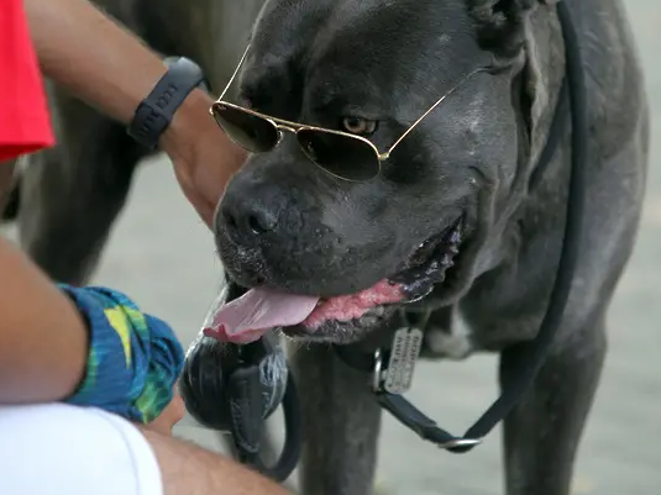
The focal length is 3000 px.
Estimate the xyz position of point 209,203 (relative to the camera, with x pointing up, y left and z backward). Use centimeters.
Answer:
(7, 18, -452)

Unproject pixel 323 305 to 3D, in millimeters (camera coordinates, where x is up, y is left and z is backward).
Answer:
(-83, 11, -4305)

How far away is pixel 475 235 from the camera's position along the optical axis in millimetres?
4314

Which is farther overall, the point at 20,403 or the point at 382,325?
the point at 382,325

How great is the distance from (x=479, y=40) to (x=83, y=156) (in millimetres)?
2140

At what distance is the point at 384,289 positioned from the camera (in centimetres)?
433

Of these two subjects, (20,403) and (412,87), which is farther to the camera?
(412,87)

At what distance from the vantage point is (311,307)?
4.29 metres

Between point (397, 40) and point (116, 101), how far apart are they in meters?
0.53

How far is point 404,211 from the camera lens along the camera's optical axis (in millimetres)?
4122

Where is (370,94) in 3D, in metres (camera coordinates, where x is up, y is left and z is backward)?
(0.21, -0.05, -4.02)

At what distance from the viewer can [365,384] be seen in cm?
525

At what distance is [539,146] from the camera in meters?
4.51

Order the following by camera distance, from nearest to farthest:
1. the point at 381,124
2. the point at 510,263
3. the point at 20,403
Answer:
the point at 20,403, the point at 381,124, the point at 510,263

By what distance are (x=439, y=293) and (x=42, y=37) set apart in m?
0.71

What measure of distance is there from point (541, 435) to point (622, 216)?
580 mm

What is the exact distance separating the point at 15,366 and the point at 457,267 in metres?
1.54

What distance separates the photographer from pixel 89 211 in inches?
249

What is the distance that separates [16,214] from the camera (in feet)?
22.7

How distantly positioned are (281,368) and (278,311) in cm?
30

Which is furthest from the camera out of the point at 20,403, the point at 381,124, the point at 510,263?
the point at 510,263

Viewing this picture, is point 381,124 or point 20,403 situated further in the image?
point 381,124

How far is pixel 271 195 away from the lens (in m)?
4.07
